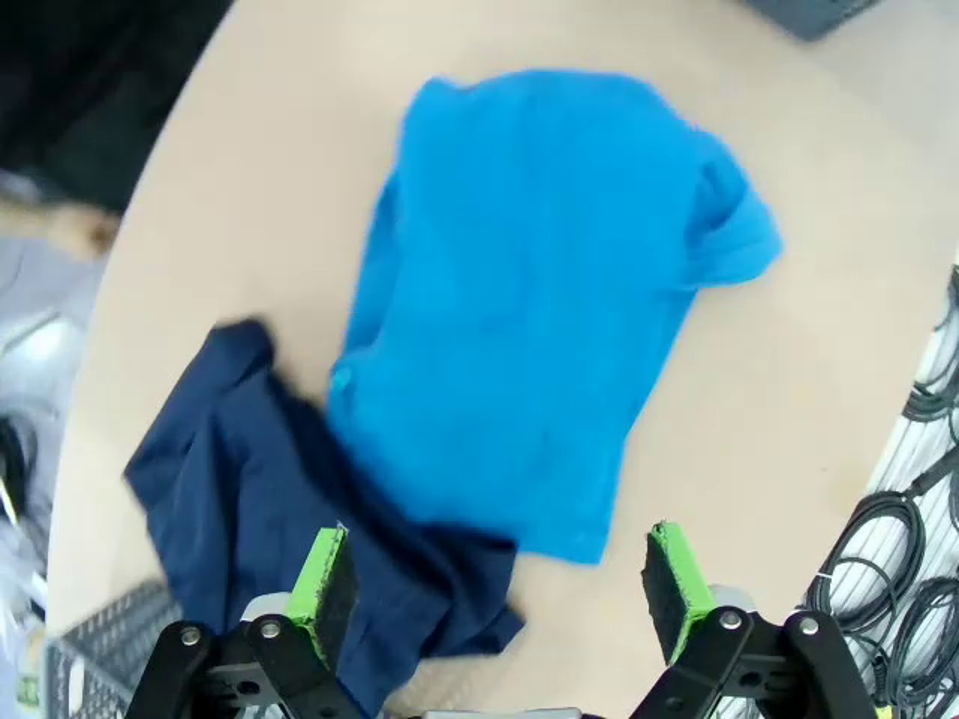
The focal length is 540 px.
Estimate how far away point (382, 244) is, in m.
0.313
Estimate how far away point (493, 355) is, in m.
0.291
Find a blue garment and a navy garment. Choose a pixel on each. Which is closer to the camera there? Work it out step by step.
Blue garment: pixel (555, 220), depth ≈ 27.3 cm
Navy garment: pixel (237, 472), depth ≈ 31.2 cm
Comparison: 27.3 < 31.2
Closer to the camera: blue garment
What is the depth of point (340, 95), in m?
0.320
